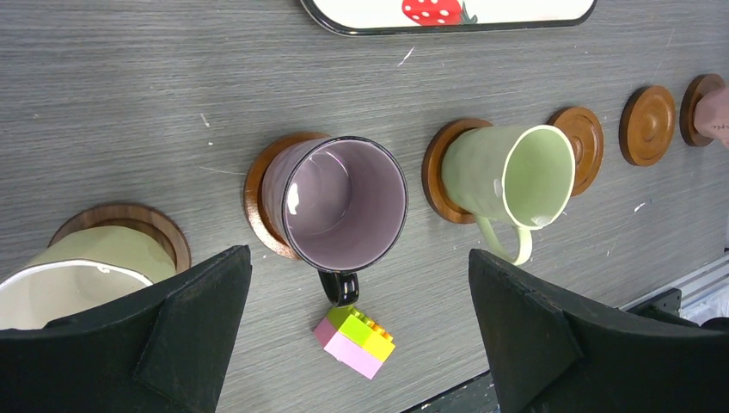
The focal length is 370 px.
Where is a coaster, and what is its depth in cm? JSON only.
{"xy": [649, 114], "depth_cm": 50.6}
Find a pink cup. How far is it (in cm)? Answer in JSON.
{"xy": [333, 189], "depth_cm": 32.4}
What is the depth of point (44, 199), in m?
0.246
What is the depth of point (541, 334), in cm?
8.8
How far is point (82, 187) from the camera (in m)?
0.254
